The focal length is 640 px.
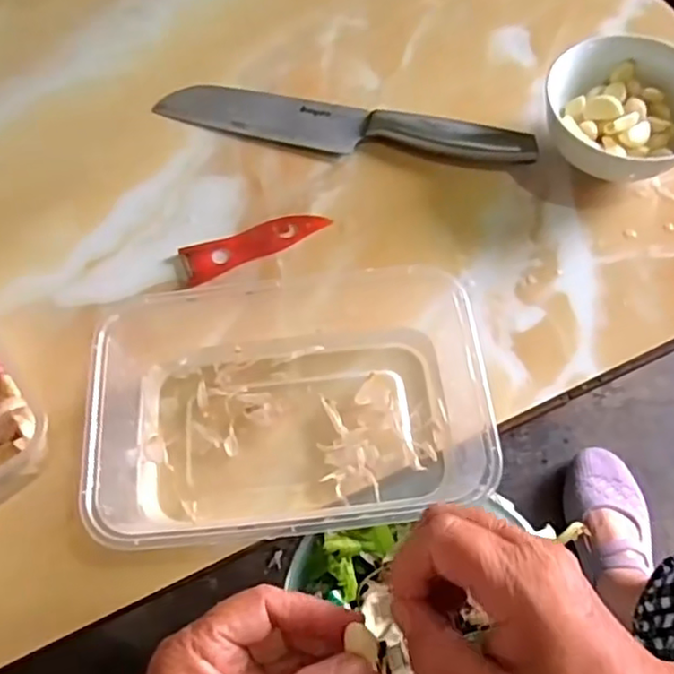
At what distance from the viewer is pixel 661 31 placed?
0.517 m

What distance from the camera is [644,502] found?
692mm

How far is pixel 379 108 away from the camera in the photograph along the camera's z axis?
486mm

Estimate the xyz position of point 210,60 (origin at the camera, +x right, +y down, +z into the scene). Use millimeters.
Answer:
(-104, -227, 526)

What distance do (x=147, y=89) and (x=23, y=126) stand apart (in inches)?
3.95

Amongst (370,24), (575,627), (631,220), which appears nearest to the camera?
(575,627)

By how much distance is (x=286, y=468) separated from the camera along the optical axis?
0.376m

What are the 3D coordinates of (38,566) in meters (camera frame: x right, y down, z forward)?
(-0.173, 0.133, 0.372)

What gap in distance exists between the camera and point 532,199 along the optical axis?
455 mm

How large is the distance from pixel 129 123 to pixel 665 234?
40.6 cm

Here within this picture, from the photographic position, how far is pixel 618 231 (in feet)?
1.449

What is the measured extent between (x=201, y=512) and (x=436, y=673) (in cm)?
16.6

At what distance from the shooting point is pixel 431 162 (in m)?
0.467

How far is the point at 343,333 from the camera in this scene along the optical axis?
41.2 cm

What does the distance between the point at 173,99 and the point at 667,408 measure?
2.148ft

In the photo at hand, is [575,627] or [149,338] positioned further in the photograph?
[149,338]

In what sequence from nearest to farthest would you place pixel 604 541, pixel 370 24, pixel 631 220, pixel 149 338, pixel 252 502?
pixel 252 502 → pixel 149 338 → pixel 631 220 → pixel 370 24 → pixel 604 541

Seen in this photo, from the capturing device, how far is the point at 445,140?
1.532ft

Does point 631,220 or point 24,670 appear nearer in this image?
point 631,220

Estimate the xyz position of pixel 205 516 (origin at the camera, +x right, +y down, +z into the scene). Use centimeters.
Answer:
(-7.3, 10.0, 35.5)

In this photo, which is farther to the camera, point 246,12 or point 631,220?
point 246,12

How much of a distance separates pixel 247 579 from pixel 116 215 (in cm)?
43.5

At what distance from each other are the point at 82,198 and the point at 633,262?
39.2 cm
